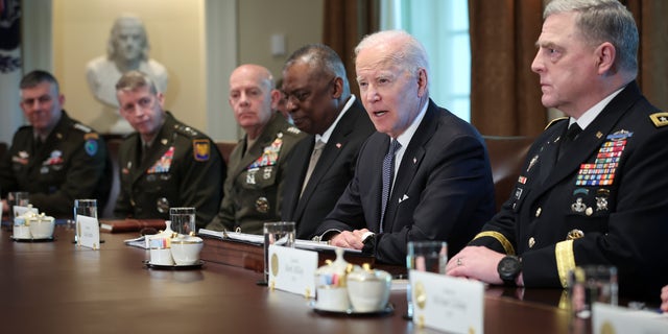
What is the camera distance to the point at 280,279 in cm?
226

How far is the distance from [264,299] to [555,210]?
85 cm

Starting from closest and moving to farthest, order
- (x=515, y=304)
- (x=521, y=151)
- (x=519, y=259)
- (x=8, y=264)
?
(x=515, y=304)
(x=519, y=259)
(x=8, y=264)
(x=521, y=151)

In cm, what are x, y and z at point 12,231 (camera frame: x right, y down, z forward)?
(-142, 28, 425)

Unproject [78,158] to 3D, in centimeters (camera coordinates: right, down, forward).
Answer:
(-154, -5, 582)

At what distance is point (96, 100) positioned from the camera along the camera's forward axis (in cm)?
777

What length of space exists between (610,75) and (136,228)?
218cm

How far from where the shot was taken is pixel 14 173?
6141mm

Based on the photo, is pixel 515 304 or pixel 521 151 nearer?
pixel 515 304

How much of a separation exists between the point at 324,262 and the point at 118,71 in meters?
5.49

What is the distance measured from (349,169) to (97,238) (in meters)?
1.08

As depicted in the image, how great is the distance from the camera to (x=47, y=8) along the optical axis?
7512 mm

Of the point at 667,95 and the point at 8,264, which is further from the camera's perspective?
the point at 667,95

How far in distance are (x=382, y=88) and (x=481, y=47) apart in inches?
91.6

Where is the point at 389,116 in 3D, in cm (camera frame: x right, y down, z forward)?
(19, -17, 328)

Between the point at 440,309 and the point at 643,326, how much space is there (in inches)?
16.7

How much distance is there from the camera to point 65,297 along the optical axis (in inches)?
87.4

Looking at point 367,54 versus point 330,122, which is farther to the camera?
point 330,122

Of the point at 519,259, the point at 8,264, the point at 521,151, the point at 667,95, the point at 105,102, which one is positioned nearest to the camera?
the point at 519,259

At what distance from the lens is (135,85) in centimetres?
544

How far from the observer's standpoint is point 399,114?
3.27 metres

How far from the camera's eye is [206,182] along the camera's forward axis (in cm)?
509

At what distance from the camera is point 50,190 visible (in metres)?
5.87
